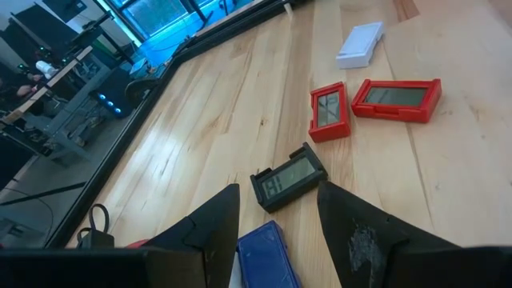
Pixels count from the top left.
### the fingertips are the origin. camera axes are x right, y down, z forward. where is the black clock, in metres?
(0.011, 0.013, 0.111)

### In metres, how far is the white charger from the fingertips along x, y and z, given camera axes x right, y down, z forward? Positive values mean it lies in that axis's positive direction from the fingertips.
(0.098, -0.122, 0.172)

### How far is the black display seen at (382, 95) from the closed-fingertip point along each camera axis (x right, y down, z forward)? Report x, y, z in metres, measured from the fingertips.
(0.100, -0.064, 0.117)

